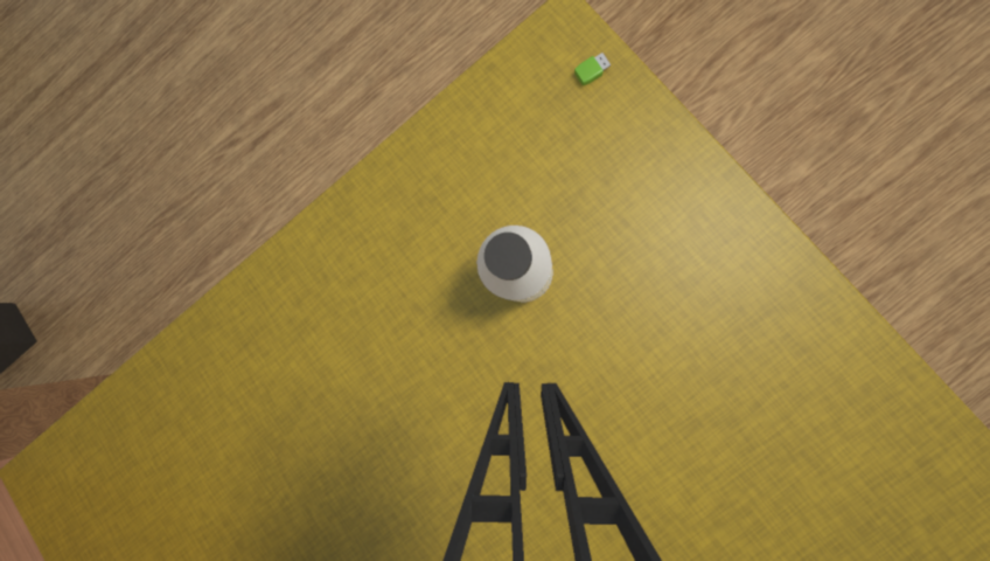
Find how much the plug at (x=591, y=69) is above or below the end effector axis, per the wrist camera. Up: 5.2 inches
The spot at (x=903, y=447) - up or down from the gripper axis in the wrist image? Down
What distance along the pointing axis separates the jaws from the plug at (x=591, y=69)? 12.2 inches
